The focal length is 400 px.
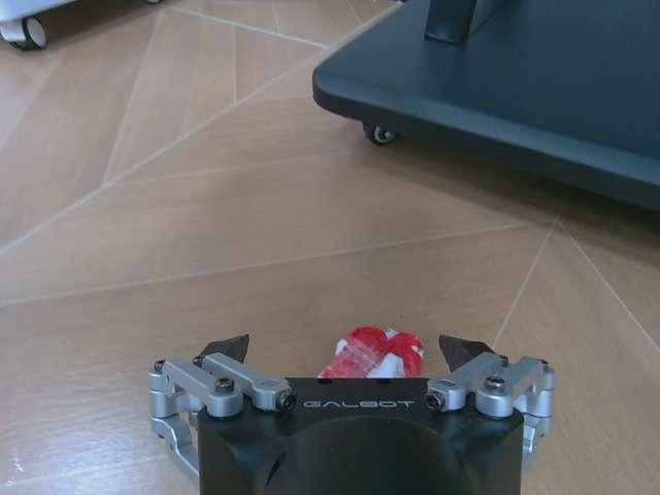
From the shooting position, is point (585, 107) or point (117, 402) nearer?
point (117, 402)

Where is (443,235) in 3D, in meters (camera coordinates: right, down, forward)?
(0.105, -0.013, 0.354)

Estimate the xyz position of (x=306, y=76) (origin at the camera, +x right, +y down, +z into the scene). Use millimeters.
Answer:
(-25, -244, 564)

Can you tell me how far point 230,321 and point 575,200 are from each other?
32.9 cm

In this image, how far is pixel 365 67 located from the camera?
14.94 inches

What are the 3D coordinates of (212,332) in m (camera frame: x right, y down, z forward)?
(-0.083, 0.061, 0.302)

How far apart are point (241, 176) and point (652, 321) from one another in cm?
37.3

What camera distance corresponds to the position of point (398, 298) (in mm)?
314

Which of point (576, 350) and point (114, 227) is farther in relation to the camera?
point (114, 227)

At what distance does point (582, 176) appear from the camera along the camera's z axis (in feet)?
0.962

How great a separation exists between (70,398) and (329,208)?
25.2 centimetres

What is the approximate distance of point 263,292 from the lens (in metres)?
0.324

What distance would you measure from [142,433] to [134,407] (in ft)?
0.064

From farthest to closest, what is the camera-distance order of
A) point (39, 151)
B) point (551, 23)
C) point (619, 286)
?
point (39, 151) > point (551, 23) > point (619, 286)

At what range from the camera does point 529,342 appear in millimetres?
284

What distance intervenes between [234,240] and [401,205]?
0.158 m

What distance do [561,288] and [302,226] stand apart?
219 mm

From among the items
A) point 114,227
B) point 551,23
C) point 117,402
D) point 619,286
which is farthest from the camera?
point 551,23

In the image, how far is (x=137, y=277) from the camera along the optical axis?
1.115ft

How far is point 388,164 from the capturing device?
0.424 meters

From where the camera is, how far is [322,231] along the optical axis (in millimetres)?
365

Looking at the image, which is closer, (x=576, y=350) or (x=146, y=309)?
(x=576, y=350)

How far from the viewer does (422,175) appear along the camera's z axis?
0.410 metres
